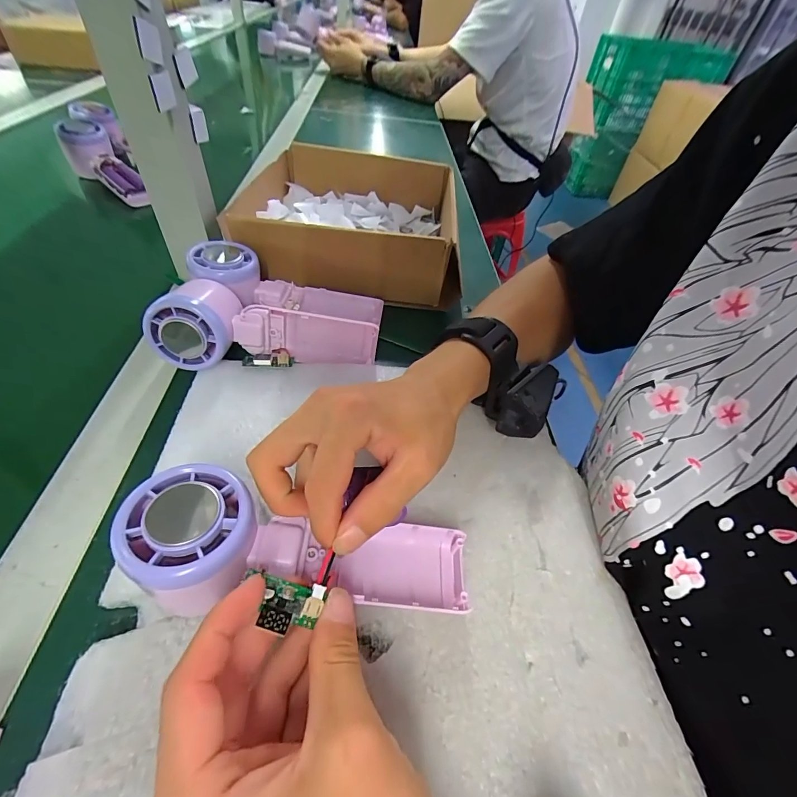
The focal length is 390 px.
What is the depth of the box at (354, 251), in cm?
43.2
